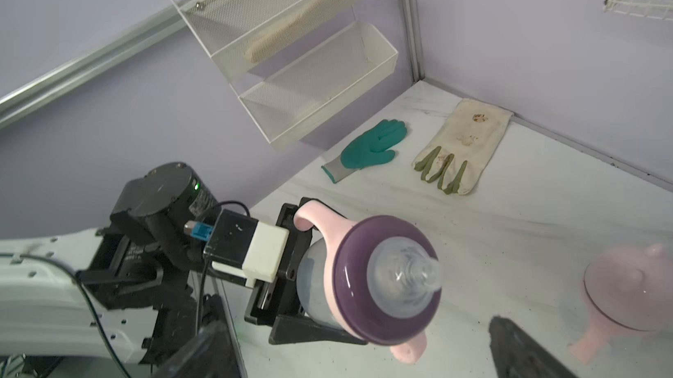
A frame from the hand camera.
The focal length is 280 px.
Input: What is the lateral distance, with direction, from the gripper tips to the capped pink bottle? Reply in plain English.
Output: 24.1 cm right to line up with the capped pink bottle.
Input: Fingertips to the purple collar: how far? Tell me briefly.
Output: 4.7 cm, roughly.
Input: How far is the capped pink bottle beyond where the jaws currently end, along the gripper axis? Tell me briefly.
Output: 11.1 cm from the fingertips.
